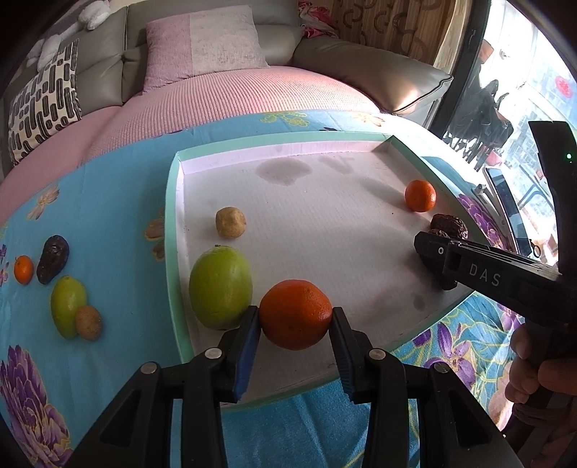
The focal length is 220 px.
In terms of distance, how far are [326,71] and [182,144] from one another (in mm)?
624

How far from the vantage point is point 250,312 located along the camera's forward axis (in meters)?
0.107

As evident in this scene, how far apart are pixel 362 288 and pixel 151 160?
28.5cm

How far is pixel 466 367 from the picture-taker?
127 mm

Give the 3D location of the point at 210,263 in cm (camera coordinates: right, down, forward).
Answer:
(-4.6, 0.6, 12.0)

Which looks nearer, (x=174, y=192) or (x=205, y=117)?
(x=174, y=192)

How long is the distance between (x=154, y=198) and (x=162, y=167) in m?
0.056

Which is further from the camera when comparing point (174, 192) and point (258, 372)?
point (174, 192)

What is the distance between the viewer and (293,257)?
0.553ft

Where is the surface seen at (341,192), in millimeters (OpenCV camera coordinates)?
(50, -63, 217)

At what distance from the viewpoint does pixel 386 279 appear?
0.168 m

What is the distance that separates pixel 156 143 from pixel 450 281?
0.389 meters

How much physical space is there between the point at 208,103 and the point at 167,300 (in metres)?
0.384

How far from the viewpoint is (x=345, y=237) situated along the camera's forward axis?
7.30 inches

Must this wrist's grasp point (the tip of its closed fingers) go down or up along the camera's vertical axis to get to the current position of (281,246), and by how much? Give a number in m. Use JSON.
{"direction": "up", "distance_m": 0.040}

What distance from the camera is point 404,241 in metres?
0.191

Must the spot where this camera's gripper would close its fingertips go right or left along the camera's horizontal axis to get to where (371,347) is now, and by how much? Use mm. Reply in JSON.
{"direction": "right", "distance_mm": 32}

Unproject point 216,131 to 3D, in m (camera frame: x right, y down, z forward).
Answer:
(-0.108, -0.173, 0.265)

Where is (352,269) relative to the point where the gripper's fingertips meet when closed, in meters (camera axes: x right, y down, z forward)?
(0.047, -0.022, 0.038)

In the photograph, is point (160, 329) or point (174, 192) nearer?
point (160, 329)

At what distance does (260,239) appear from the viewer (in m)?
0.175

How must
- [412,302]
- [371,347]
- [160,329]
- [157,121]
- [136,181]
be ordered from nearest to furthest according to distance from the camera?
[371,347] → [160,329] → [412,302] → [136,181] → [157,121]

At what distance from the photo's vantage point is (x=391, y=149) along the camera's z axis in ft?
0.902

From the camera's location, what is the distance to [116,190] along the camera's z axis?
0.631 feet

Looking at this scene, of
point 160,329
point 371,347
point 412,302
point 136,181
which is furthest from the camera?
point 136,181

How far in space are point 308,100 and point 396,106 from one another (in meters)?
0.253

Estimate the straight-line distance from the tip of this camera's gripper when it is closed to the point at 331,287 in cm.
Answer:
4.2
